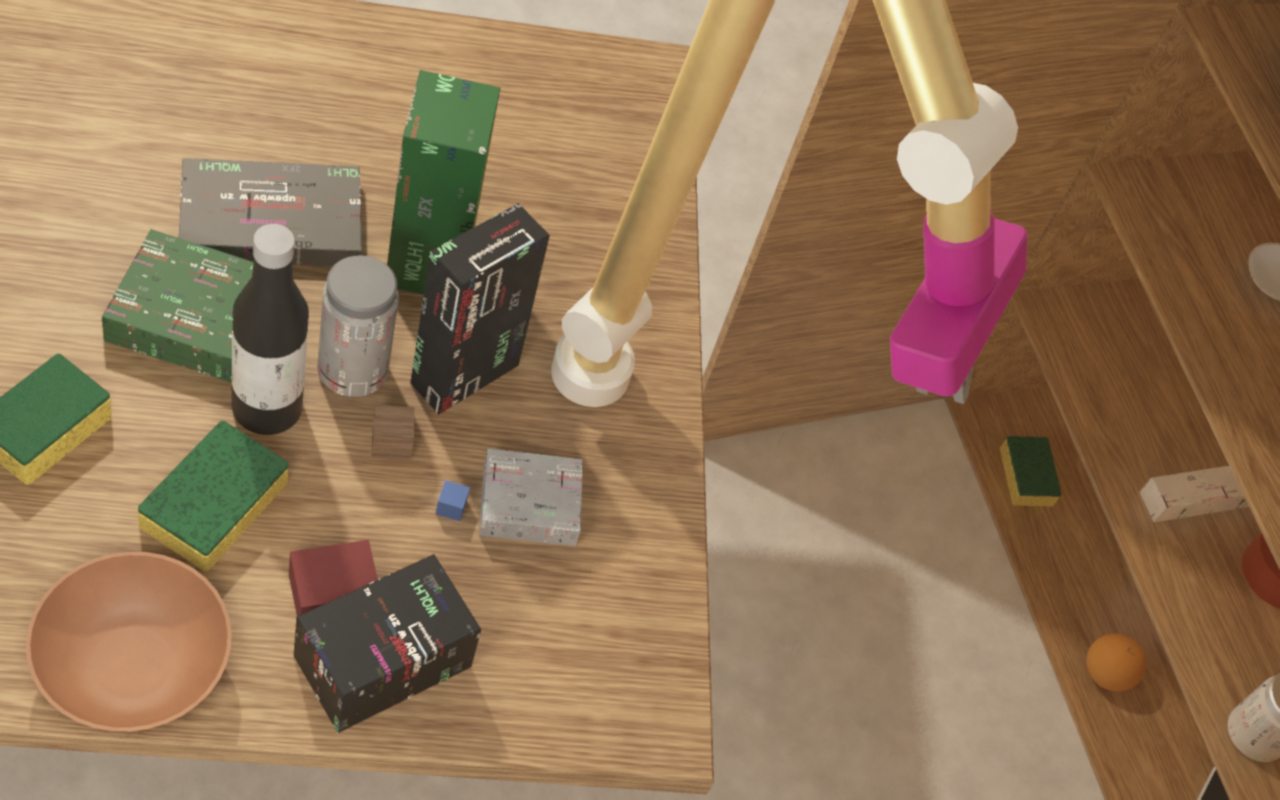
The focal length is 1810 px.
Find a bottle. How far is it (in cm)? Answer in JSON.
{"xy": [269, 338], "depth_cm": 143.2}
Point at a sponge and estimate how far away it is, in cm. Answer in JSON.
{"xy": [213, 495], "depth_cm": 146.8}
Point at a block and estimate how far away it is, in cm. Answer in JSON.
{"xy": [329, 573], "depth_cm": 144.3}
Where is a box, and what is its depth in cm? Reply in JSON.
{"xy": [477, 307], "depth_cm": 148.5}
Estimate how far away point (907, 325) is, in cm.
124.5
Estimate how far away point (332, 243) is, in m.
1.640
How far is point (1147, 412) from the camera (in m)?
2.301
